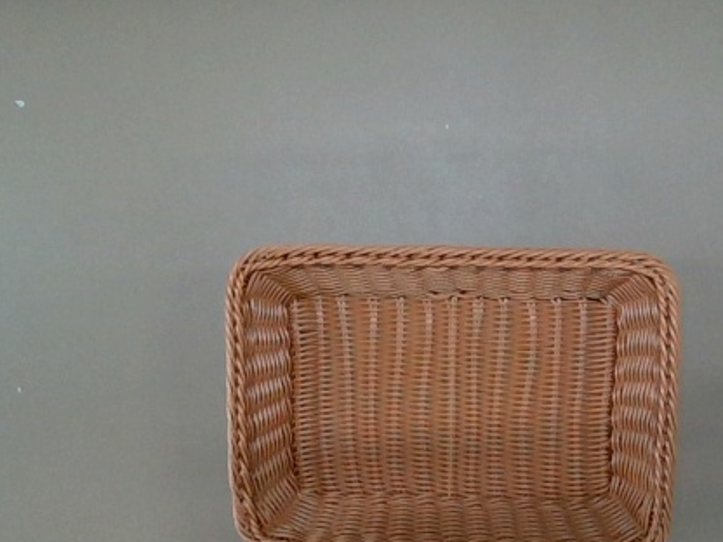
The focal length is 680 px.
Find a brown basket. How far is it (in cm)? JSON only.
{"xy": [459, 403], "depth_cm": 57.6}
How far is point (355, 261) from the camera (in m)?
0.507
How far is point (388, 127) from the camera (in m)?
0.554
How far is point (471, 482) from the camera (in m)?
0.583
